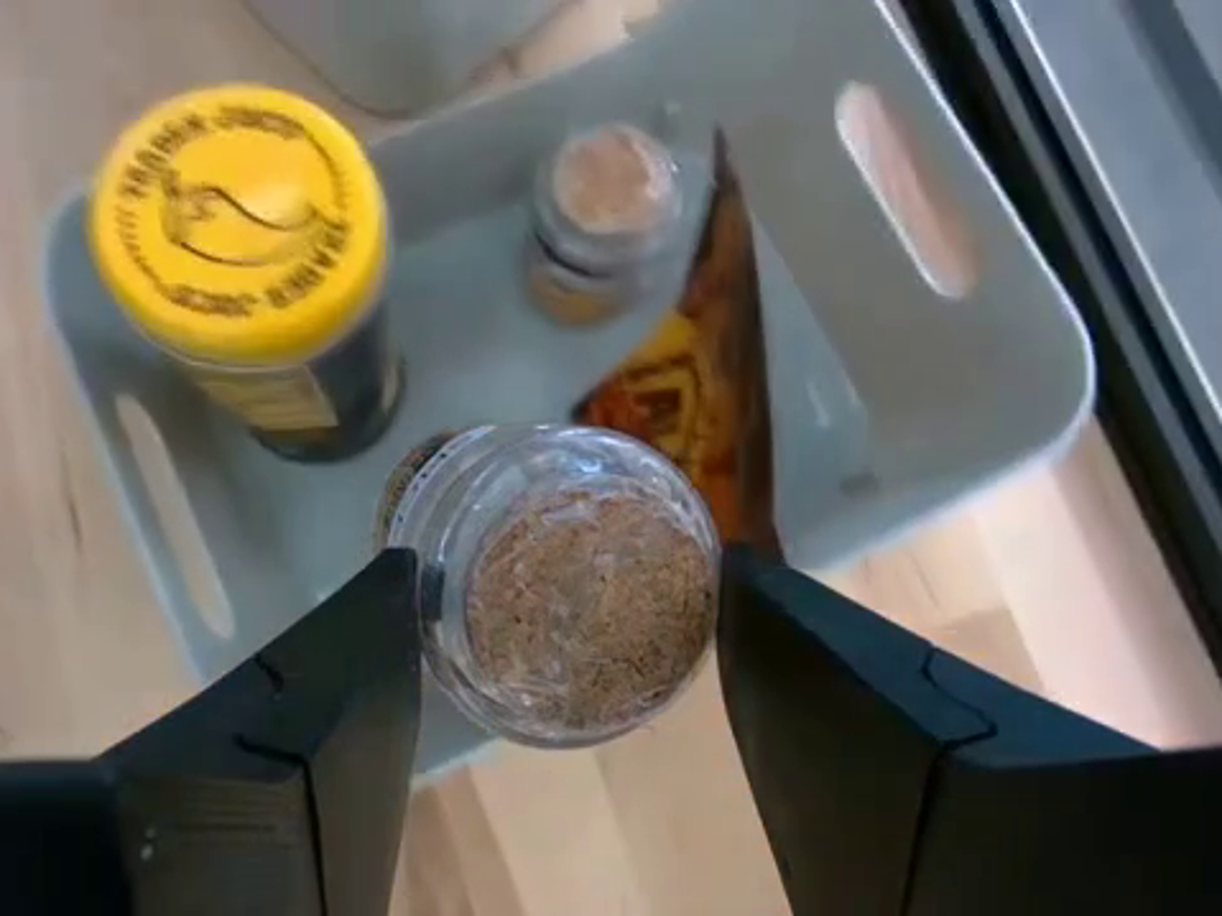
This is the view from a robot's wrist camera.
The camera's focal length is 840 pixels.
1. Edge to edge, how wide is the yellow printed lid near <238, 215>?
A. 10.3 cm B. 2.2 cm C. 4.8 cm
C. 4.8 cm
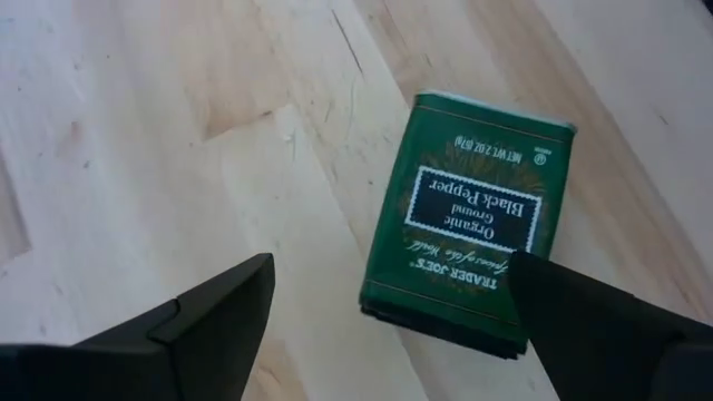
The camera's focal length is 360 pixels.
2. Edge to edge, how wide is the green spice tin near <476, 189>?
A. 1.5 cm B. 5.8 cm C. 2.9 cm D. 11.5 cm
B. 5.8 cm
